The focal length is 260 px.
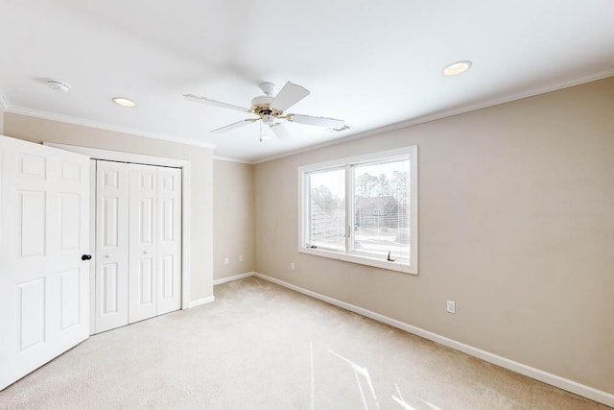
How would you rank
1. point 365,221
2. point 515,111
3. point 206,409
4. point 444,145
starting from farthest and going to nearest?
1. point 365,221
2. point 444,145
3. point 515,111
4. point 206,409

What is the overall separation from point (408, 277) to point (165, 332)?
2.91m

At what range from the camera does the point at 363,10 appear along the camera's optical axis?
1.30 metres

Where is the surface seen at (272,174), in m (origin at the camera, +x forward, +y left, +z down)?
(5.03, 0.66, -0.60)

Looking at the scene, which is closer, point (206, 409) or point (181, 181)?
point (206, 409)

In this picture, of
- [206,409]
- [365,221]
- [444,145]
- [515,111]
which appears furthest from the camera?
[365,221]

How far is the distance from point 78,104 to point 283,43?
88.9 inches

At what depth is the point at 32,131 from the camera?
267cm

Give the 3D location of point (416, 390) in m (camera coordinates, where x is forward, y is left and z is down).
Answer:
(2.06, -0.87, 1.47)

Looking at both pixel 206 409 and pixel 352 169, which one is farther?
pixel 352 169

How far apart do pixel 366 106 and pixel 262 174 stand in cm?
313

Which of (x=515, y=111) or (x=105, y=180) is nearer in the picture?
(x=515, y=111)

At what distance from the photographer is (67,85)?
210 cm

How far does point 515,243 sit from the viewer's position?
233 centimetres

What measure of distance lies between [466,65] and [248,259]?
4775 millimetres

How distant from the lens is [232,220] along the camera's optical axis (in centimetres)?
518

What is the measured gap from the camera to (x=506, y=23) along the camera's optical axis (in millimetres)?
1410

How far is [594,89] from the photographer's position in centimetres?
199

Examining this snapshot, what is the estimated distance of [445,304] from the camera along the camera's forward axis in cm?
276

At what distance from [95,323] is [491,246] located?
432cm

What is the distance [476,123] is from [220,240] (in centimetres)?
439

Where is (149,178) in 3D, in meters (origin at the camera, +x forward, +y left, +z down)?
(3.40, 2.07, -0.35)

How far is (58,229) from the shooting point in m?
2.56
